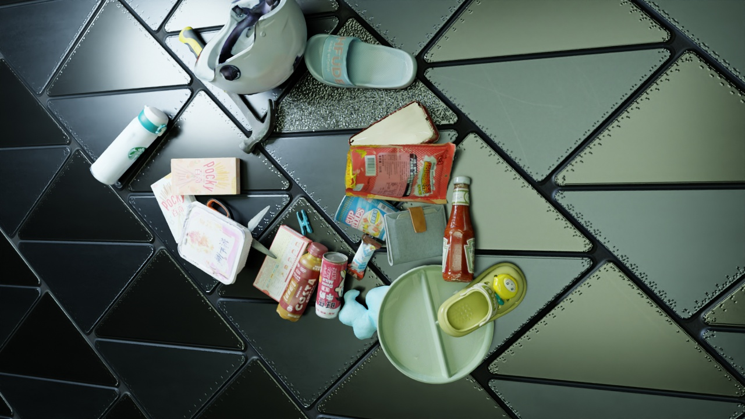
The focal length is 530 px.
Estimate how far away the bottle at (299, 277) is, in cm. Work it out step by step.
Opposite edges: (321, 244), (285, 319)
Physical size parallel to the image plane ≈ 18.0 cm
Apparent size = √((321 − 285)² + (319 − 244)²) = 83 px
Distance = focal length × physical size / apparent size = 530 × 18.0 / 83 = 114.9 cm
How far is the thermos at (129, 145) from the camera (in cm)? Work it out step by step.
Opposite edges: (161, 110), (98, 180)
Physical size parallel to the image plane ≈ 22.6 cm
Apparent size = √((161 − 98)² + (180 − 110)²) = 94 px
Distance = focal length × physical size / apparent size = 530 × 22.6 / 94 = 127.4 cm
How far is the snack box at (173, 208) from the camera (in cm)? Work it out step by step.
Opposite edges: (153, 183), (179, 242)
Physical size parallel to the image plane ≈ 15.3 cm
Apparent size = √((179 − 153)² + (242 − 183)²) = 64 px
Distance = focal length × physical size / apparent size = 530 × 15.3 / 64 = 126.7 cm
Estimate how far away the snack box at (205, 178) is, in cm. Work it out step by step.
Opposite edges: (170, 175), (240, 174)
Physical size parallel to the image plane ≈ 16.0 cm
Apparent size = √((240 − 170)² + (175 − 174)²) = 70 px
Distance = focal length × physical size / apparent size = 530 × 16.0 / 70 = 121.1 cm
